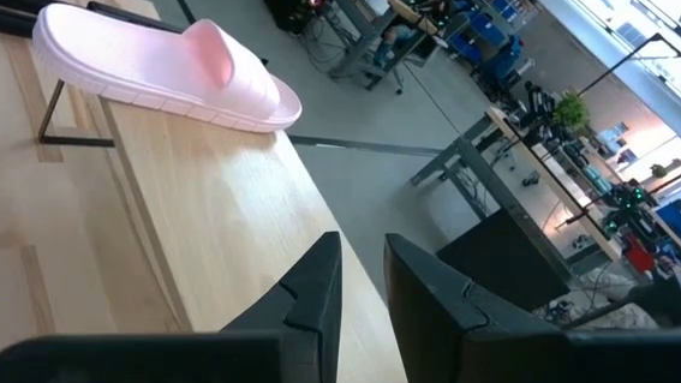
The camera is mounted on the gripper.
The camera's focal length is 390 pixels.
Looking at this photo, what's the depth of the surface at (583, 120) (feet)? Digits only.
8.0

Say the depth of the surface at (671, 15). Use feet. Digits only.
12.1

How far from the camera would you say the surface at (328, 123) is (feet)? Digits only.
9.4

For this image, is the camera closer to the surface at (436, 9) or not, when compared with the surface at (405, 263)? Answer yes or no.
No.

